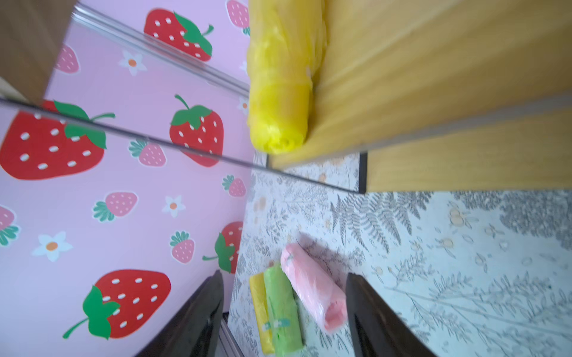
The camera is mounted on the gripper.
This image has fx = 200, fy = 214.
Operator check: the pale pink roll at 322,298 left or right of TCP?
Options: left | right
right
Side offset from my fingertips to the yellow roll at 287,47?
0.2 cm right
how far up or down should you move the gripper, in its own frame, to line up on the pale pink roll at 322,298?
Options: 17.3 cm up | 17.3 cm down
17.3 cm down
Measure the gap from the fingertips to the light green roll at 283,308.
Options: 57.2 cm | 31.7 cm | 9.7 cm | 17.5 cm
31.7 cm
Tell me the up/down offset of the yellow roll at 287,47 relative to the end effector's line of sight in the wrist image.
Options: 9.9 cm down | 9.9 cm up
9.9 cm up
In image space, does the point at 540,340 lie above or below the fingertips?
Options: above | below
below
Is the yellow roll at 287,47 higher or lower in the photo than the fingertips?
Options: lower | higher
higher
